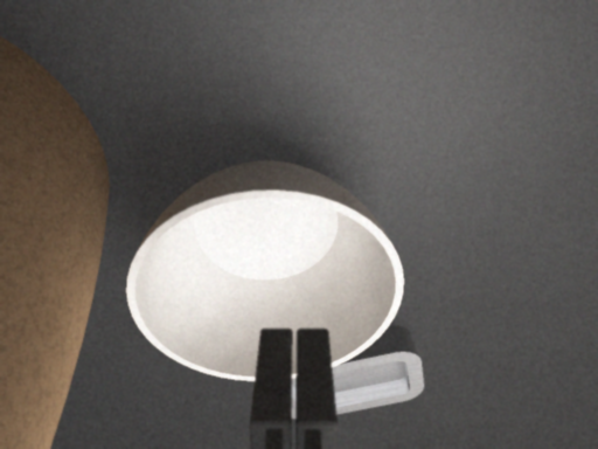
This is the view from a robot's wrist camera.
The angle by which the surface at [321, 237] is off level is 0°.
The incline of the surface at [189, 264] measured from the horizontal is 63°.
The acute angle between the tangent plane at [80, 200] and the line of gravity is 8°.
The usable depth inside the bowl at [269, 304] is 4 cm.
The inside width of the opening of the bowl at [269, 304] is 9 cm.
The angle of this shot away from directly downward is 38°.
